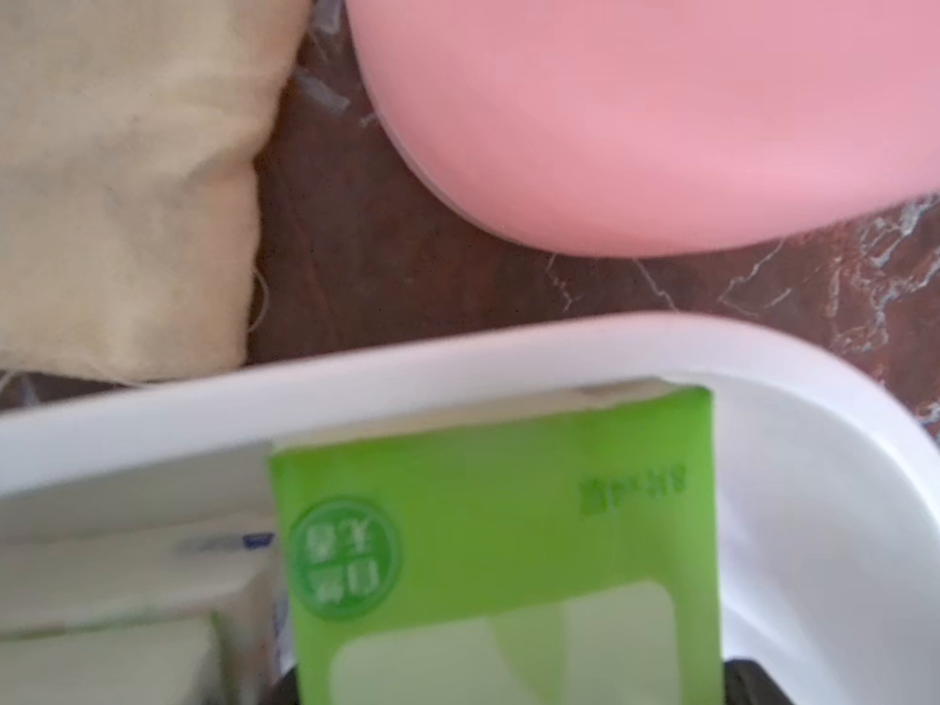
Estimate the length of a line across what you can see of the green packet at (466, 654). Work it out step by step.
Actual size ≈ 4.6 cm
Edges: (298, 661), (719, 644)
Apparent size = √((719 − 298)² + (661 − 644)²) = 421 px
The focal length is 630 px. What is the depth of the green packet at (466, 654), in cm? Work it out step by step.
Distance = focal length × actual size / apparent size = 630 × 4.6 / 421 = 6.9 cm
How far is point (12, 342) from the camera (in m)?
0.097
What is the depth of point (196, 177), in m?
0.100
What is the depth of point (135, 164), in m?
0.098
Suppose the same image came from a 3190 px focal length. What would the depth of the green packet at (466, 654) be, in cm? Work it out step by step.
Distance = focal length × actual size / apparent size = 3190 × 4.6 / 421 = 34.9 cm
